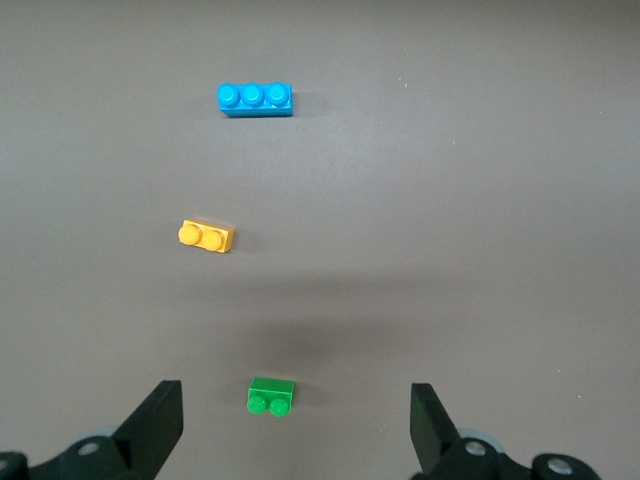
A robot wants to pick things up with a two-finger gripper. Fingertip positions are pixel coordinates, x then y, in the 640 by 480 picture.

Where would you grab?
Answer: [[205, 252], [212, 218]]

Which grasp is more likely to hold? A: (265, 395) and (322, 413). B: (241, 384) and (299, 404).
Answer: B

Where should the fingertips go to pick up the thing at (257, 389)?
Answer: [[246, 391], [296, 398]]

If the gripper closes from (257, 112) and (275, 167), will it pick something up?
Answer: No

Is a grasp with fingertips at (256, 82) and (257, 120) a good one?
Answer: Yes

